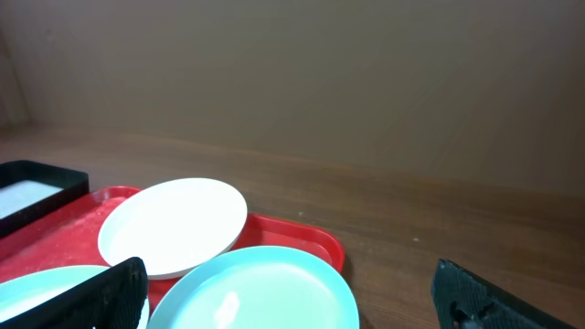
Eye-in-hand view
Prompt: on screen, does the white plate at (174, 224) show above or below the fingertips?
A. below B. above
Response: B

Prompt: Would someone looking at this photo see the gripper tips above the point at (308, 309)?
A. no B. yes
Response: B

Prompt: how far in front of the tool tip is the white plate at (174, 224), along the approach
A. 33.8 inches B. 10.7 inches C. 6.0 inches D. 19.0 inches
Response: B

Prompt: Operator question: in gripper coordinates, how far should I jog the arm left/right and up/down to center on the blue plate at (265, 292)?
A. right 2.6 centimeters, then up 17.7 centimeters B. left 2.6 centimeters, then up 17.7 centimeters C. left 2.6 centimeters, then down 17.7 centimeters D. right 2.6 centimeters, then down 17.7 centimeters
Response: C

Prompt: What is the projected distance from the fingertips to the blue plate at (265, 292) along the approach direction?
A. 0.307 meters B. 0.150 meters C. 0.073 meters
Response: B

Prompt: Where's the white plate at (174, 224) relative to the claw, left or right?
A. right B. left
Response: B

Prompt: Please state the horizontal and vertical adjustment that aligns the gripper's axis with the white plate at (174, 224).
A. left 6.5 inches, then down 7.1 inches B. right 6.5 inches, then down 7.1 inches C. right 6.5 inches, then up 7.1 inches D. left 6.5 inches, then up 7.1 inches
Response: A

